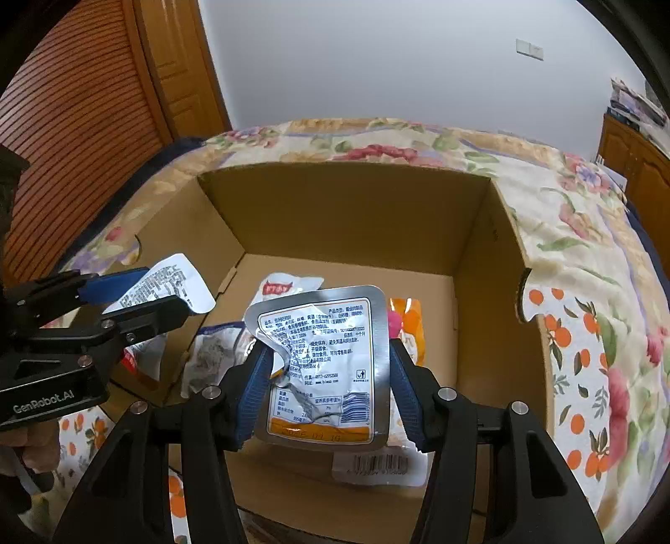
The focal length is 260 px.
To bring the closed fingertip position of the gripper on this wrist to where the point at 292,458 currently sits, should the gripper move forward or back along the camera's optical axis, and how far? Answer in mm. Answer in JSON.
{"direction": "forward", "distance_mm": 37}

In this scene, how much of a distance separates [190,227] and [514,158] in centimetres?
74.0

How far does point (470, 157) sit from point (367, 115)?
1076 millimetres

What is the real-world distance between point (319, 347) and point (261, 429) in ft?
0.182

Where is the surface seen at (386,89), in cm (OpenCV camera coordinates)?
(33.9, -108.5, 116.9)

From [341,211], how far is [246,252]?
0.155 metres

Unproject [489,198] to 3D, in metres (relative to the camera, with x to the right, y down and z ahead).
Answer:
(0.131, -0.065, 0.173)

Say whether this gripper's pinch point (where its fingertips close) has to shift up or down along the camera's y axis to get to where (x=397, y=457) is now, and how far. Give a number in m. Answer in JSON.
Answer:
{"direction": "down", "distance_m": 0.093}

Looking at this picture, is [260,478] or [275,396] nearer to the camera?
[275,396]

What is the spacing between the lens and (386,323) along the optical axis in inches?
4.52

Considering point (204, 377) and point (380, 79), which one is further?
point (380, 79)

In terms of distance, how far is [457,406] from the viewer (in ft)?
0.217

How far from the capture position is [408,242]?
251 mm

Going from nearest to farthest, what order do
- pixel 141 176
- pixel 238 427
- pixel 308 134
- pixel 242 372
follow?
pixel 238 427, pixel 242 372, pixel 141 176, pixel 308 134

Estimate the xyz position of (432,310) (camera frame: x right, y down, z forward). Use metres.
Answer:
(0.105, 0.033, 0.243)

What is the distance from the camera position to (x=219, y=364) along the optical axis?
0.706 feet

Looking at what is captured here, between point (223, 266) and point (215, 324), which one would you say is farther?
point (223, 266)

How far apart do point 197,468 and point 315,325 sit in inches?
3.10

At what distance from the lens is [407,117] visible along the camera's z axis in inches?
50.07

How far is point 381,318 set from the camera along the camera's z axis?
0.115 meters

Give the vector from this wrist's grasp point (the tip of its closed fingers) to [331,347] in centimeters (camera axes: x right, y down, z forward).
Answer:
(0.0, -0.6, -1.8)

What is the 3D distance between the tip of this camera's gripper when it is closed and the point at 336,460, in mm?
107

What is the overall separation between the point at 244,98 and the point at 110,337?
192.6cm

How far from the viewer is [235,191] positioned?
0.862ft

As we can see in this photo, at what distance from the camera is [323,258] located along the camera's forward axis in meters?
0.304

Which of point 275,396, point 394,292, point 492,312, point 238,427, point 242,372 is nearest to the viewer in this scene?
point 238,427

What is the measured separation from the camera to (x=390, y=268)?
0.284 m
